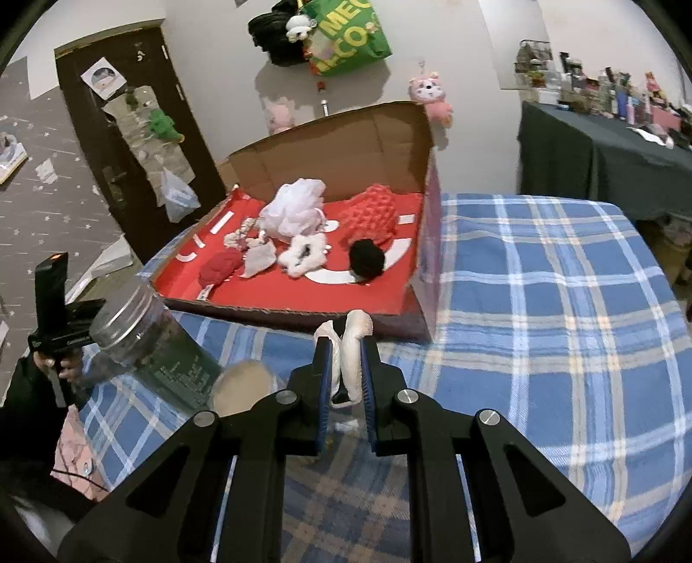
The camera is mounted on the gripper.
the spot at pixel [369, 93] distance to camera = 103cm.
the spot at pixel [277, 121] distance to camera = 116cm.
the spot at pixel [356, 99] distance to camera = 107cm.
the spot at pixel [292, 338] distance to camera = 22cm.
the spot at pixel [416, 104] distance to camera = 27cm.
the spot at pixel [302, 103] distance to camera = 115cm.
